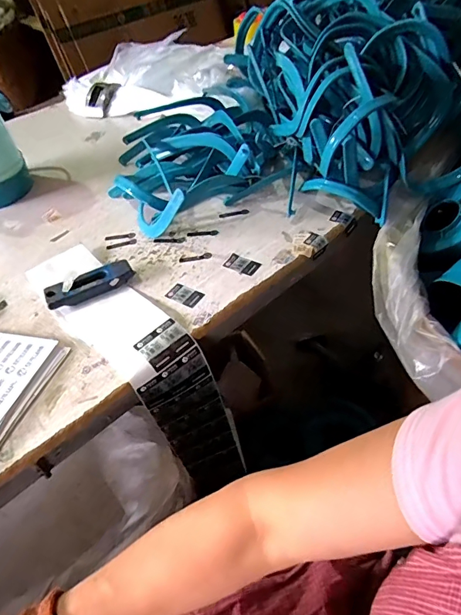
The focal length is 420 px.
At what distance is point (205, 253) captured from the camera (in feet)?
2.315

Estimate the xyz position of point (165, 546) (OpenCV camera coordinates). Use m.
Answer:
(-0.048, 0.175, 0.309)

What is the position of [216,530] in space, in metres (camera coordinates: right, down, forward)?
(-0.010, 0.163, 0.307)

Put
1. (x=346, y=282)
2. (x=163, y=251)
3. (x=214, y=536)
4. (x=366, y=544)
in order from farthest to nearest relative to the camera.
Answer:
(x=346, y=282)
(x=163, y=251)
(x=214, y=536)
(x=366, y=544)

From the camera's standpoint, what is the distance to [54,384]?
54.0cm

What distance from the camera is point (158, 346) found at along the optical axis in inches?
22.00

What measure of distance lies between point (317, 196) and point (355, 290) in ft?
1.922

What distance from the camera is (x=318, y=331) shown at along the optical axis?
54.70 inches

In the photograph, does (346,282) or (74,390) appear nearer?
(74,390)

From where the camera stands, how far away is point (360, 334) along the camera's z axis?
1.402 meters

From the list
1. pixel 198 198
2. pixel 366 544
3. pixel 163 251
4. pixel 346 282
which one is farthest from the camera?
pixel 346 282

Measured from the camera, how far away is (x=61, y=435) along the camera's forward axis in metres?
0.496

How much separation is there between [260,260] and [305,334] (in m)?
0.750

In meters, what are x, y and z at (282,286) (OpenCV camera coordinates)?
(0.083, -0.035, 0.676)

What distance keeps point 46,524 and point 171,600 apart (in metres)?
0.484

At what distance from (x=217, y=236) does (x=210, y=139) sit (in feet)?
0.601

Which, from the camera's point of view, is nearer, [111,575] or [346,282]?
[111,575]

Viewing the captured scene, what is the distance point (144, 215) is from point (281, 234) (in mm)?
262

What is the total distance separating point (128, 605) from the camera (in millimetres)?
301

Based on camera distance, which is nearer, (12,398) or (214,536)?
(214,536)

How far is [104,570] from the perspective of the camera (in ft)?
1.037

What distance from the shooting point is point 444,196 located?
750mm

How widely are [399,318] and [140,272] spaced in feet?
1.331
